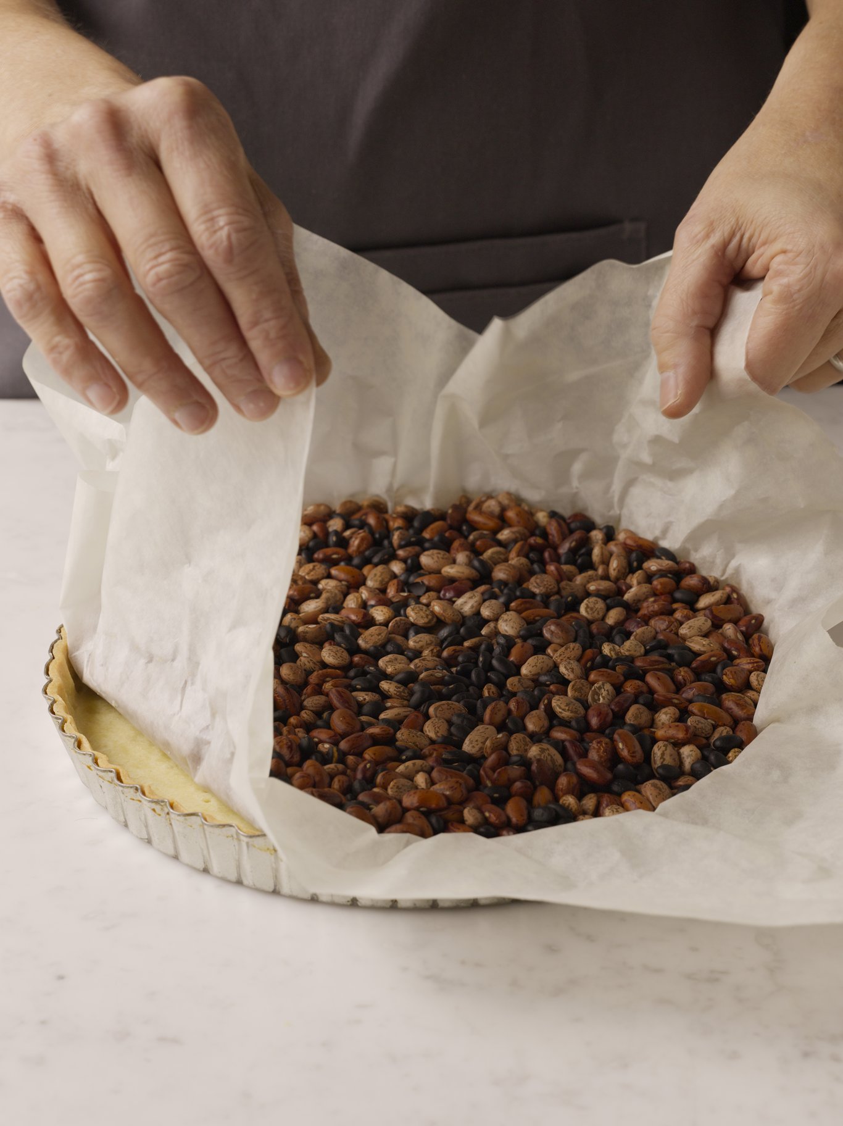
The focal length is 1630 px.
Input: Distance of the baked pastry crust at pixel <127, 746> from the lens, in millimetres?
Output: 525
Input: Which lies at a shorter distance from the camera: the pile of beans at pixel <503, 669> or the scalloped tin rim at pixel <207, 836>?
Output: scalloped tin rim
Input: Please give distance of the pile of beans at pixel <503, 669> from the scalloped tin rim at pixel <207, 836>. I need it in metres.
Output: 0.129
